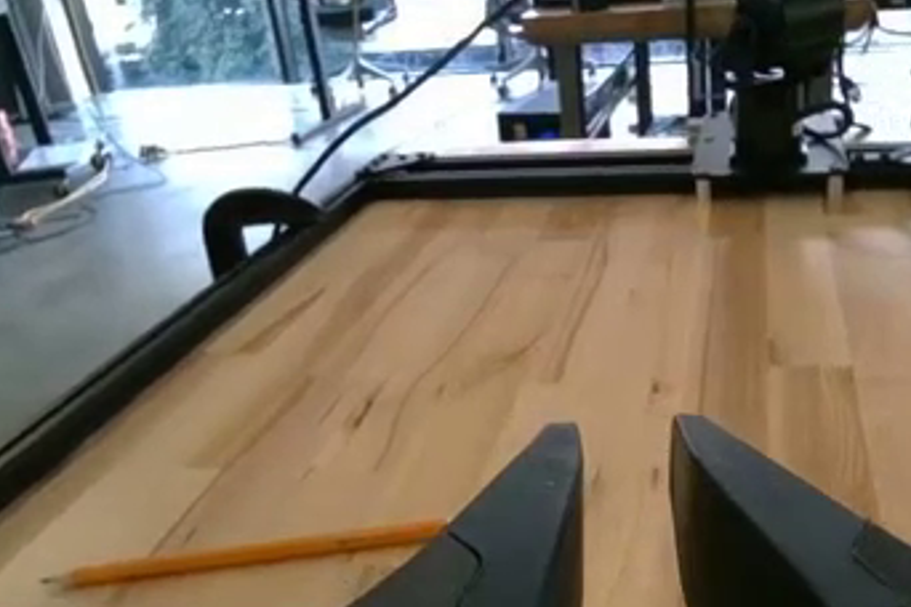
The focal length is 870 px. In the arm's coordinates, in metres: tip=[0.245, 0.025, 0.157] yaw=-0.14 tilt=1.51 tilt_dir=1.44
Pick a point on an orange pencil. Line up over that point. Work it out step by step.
Orange pencil: pixel (257, 552)
Spot straight below the gripper: below the picture
Error right in the picture ≈ -0.143 m
Error up in the picture ≈ 0.198 m
Picture right, in the arm's axes = (cos(yaw), sin(yaw)) = (cos(-0.14), sin(-0.14)) = (0.990, -0.140)
Picture up, in the arm's axes = (-sin(yaw), cos(yaw)) = (0.140, 0.990)
Move = error right × picture right + error up × picture up = -0.143 × (0.990, -0.140) + 0.198 × (0.140, 0.990) = (-0.114, 0.216) m
Target = tip + move = (0.245, 0.025) + (-0.114, 0.216) = (0.131, 0.241) m
Length of the move = √((-0.114)² + 0.216²) = 0.244 m
Already lined up (within 0.02 m)? 0.244 ≥ 0.02, so no
